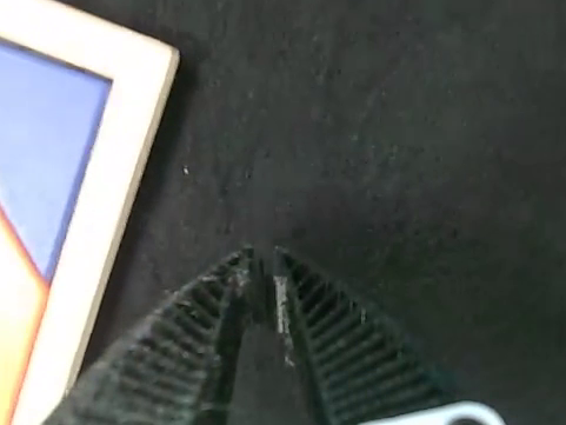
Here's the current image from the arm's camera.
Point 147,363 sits 9.5 cm from the camera.
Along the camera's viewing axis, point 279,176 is 12.9 cm out.
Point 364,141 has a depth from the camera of 12.7 cm.
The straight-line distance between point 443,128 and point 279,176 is 4.1 cm.
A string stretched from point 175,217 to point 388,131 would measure 5.6 cm.
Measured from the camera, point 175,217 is 13.2 cm away.
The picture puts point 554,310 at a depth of 13.5 cm.
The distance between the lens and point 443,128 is 12.6 cm.
